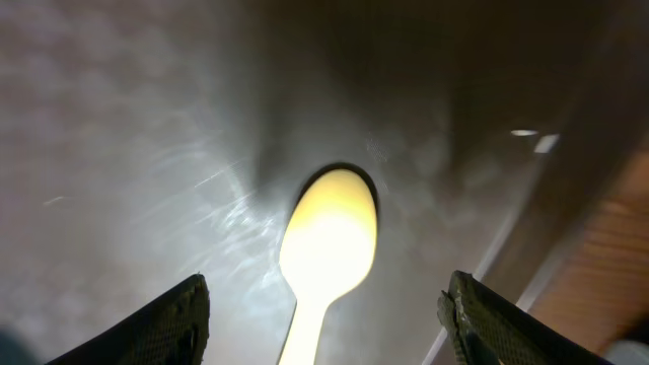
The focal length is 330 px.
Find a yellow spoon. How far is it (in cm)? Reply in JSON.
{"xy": [330, 236], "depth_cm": 11.6}
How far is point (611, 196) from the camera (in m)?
0.120
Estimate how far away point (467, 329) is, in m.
0.074
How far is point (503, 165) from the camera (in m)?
0.116
